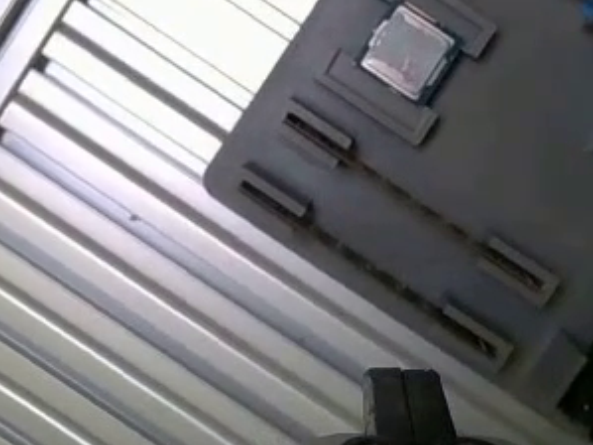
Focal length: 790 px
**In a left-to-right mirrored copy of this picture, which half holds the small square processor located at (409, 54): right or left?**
left

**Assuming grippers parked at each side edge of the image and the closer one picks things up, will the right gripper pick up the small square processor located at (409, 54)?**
yes

